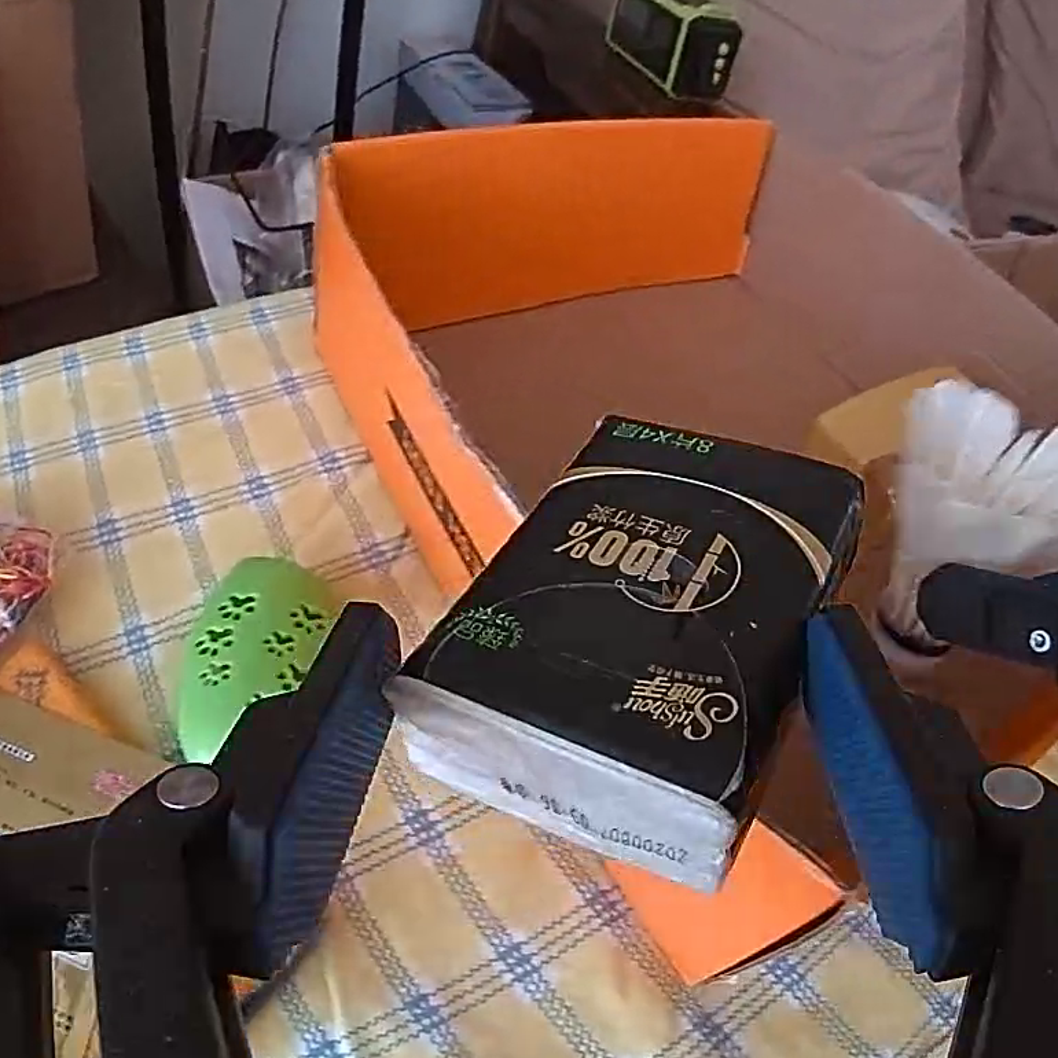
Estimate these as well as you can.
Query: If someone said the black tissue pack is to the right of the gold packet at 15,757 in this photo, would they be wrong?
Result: no
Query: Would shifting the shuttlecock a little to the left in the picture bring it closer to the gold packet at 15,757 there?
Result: yes
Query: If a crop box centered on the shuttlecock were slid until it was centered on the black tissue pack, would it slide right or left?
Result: left
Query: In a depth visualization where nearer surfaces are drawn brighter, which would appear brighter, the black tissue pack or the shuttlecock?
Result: the black tissue pack
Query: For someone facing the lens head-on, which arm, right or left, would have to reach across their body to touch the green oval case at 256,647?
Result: left
